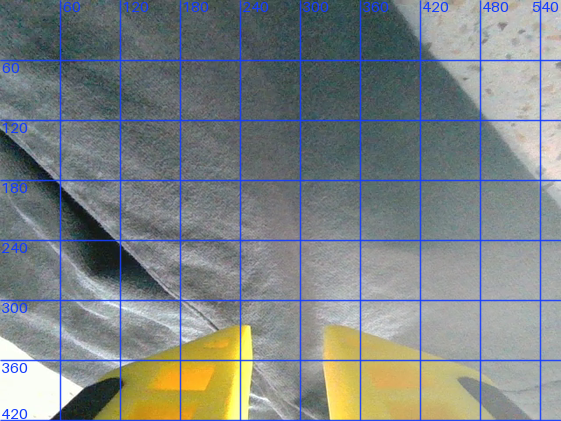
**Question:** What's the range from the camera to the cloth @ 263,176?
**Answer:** Around 11.7 centimetres.

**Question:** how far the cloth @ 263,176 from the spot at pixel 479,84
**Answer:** It's about 6.8 centimetres.

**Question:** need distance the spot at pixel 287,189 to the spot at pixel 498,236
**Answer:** Close to 6.8 centimetres.

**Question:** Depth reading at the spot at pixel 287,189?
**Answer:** It's 11.6 centimetres away.

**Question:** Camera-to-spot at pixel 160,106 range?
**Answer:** That's 11.2 centimetres.

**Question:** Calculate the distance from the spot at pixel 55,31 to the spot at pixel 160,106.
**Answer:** About 3.7 centimetres.

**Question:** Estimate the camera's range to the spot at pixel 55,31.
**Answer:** Its depth is about 10.3 centimetres.

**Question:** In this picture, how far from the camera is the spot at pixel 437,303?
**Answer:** Somewhere near 12.5 centimetres.

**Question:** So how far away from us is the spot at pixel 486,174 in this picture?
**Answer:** Looks like 9.7 centimetres.

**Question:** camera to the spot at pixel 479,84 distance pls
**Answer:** Approximately 9.0 centimetres.

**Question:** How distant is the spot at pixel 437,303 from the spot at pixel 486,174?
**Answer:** I'd say 5.2 centimetres.

